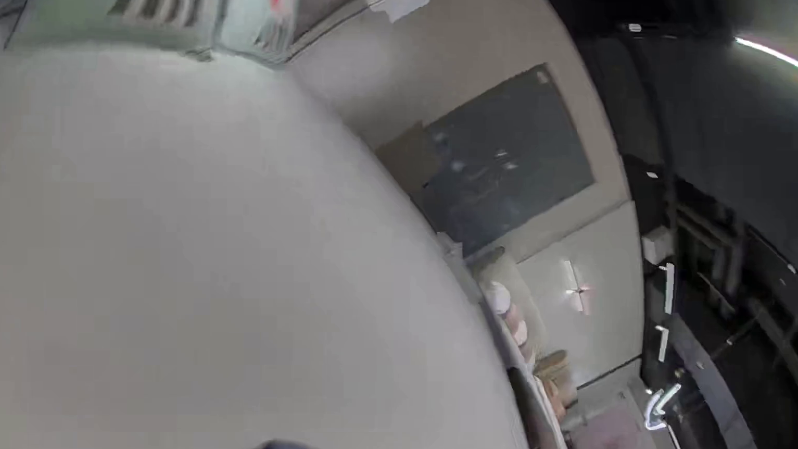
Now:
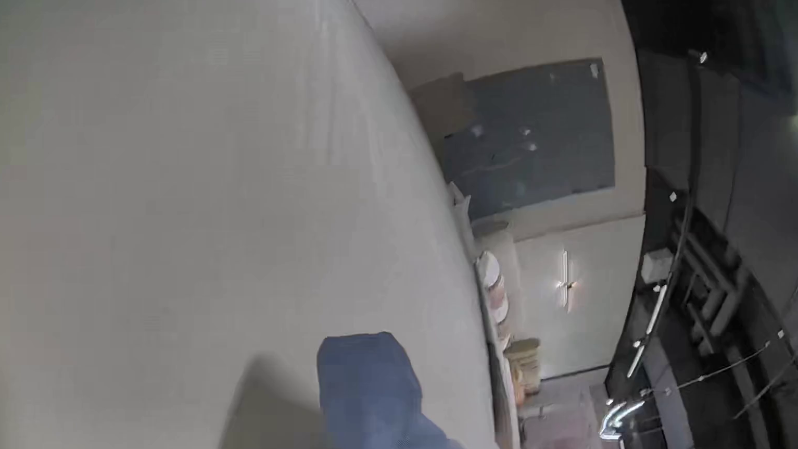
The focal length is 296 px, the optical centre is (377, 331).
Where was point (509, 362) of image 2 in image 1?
[541, 380]
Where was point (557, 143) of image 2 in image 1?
[531, 157]
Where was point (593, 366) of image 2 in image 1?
[624, 361]
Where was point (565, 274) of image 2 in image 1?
[573, 280]
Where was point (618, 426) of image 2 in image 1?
[662, 413]
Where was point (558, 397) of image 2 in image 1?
[597, 401]
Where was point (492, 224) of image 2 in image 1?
[489, 254]
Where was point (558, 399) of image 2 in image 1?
[598, 403]
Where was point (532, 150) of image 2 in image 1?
[512, 170]
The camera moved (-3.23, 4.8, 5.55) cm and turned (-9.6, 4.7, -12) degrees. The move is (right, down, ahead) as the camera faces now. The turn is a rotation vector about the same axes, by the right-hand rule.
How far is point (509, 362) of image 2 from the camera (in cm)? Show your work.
In image 1: (541, 380)
Lens distortion: too large to triangulate
Estimated depth ≈ 476.1 cm
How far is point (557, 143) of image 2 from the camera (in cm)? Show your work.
In image 1: (531, 157)
Lens distortion: too large to triangulate
Estimated depth ≈ 215.4 cm
